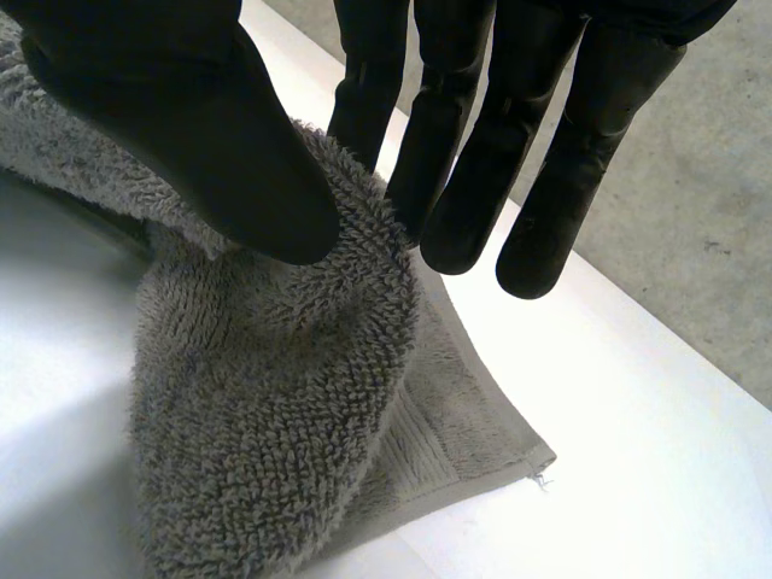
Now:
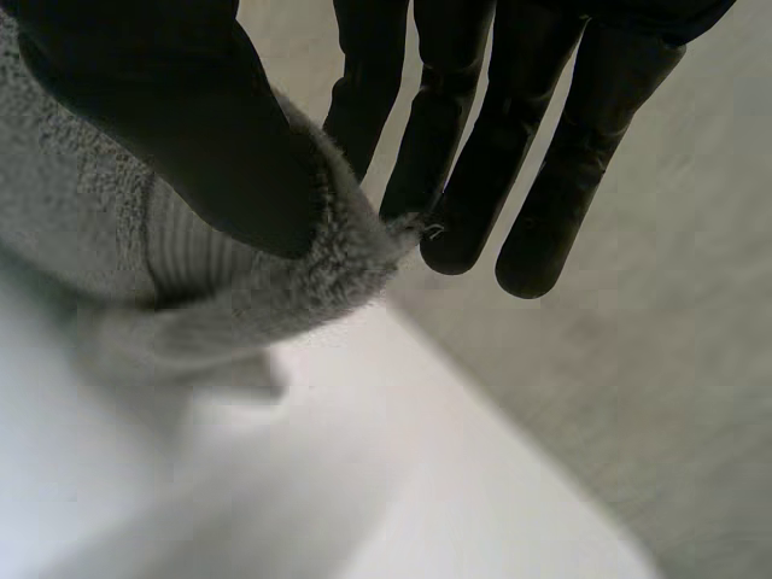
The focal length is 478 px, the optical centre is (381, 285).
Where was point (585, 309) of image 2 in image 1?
[737, 181]
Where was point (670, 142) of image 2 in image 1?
out of view
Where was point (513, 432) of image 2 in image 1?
[649, 318]
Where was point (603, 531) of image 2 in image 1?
[753, 412]
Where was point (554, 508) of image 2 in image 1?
[704, 389]
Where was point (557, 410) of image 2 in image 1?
[698, 294]
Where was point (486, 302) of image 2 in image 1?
[617, 184]
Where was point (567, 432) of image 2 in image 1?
[709, 316]
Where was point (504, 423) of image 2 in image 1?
[639, 310]
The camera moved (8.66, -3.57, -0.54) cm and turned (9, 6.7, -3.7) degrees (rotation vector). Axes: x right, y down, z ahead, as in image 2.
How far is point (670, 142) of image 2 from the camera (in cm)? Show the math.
Same point in image 1: out of view, so can't triangulate
Estimated depth ≈ 54.2 cm
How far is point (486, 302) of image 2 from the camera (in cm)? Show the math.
Same point in image 1: (617, 184)
Lens distortion: small
Corrected for the turn = (617, 184) rotated by (-9, -6.7, 3.7) degrees = (551, 276)
Parallax in x = 551 - 486 = 65 px
Pixels from centre = 551 - 381 = 170 px
Depth = (focal length · move right - pixels from centre · move ahead) / parallax = (478 · 8.66 - 170 · (-0.54)) / 65 = (4139.48 - (-91.8)) / 65 = 4231.28 / 65 = 65.1 cm
